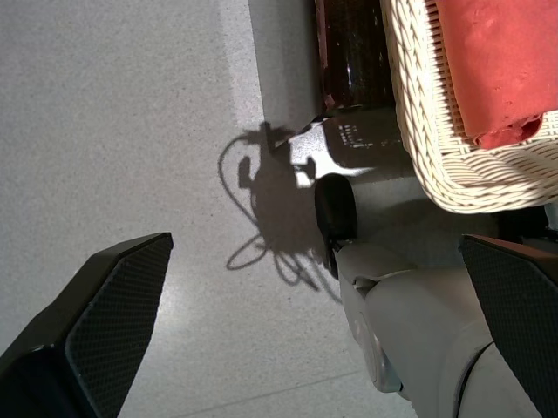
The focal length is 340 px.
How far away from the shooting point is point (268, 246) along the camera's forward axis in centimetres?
62.8

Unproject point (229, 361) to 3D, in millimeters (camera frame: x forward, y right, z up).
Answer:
(665, -97, -288)

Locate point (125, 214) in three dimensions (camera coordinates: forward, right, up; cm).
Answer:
(63.6, -28.8, 0.0)

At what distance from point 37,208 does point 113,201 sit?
0.515 feet

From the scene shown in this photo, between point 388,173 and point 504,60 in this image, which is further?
point 388,173

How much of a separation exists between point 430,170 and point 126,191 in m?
0.561

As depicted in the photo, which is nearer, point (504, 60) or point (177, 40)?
point (504, 60)

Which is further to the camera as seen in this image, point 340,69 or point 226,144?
point 226,144

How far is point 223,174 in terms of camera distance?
61.4 centimetres

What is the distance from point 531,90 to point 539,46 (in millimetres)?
27

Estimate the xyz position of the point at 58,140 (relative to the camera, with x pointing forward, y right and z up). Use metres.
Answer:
(0.626, -0.410, 0.138)

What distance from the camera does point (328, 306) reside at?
2.099 feet

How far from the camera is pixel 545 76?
0.218 m

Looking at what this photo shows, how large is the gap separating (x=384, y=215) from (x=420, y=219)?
64mm

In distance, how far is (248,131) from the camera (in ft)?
1.975

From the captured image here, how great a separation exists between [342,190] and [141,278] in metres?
0.523

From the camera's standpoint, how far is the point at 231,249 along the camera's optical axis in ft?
2.071

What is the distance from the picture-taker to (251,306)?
0.645 metres

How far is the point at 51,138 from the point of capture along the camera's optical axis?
24.68 inches

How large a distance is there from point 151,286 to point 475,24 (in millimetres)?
253

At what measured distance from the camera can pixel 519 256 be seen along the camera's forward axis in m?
0.079
